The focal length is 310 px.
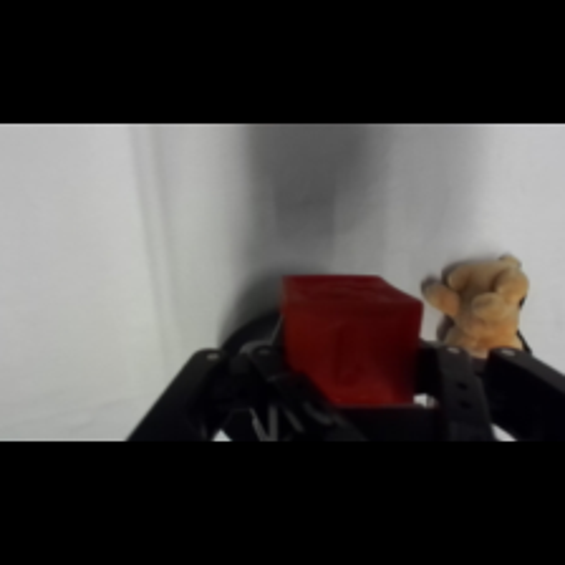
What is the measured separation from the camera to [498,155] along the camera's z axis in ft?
1.00

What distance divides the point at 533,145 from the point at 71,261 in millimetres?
488

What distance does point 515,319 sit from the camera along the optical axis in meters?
0.28

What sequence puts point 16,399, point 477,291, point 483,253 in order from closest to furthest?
point 477,291
point 483,253
point 16,399

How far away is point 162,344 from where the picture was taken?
1.152 feet

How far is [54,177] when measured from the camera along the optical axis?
1.007 ft

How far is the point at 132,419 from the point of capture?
0.38 m

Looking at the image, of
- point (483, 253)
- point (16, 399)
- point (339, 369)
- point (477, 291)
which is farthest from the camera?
point (16, 399)

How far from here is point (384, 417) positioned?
0.278 ft

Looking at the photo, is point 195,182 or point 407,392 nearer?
point 407,392

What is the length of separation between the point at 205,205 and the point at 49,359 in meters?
0.26

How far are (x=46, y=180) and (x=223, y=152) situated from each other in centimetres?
18.1

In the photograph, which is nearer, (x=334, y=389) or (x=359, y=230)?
(x=334, y=389)

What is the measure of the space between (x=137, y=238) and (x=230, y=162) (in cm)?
12.6

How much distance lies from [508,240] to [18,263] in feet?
1.72

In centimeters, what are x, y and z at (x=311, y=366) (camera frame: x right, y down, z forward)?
(1.1, 3.2, 12.0)

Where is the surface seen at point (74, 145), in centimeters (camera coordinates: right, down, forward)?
(-20.5, -13.9, 29.9)

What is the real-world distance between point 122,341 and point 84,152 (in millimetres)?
203

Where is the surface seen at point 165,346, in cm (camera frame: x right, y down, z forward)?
(-13.7, 7.0, 35.2)

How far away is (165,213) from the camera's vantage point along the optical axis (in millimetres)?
316

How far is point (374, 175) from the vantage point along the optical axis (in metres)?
0.31

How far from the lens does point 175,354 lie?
1.162 feet

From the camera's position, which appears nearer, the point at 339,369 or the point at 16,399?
the point at 339,369
